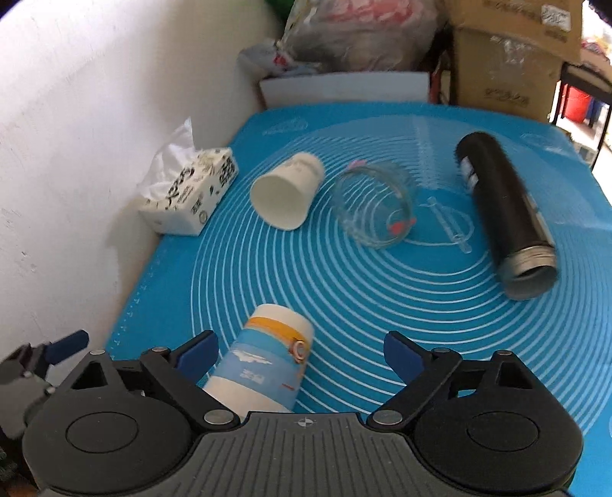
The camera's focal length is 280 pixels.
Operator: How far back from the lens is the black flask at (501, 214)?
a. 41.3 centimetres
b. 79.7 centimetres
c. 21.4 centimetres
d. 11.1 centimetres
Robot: c
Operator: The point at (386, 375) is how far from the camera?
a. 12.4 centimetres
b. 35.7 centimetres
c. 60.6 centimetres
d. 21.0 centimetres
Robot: d
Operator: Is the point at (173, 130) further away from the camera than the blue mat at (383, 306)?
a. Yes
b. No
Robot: a
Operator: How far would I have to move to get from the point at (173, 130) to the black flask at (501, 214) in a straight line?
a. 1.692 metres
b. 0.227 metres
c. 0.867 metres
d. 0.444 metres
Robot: d
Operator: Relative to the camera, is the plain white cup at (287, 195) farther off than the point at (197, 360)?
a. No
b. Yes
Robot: b
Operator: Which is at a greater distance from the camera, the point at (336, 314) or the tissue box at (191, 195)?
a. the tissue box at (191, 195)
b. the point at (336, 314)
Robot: a
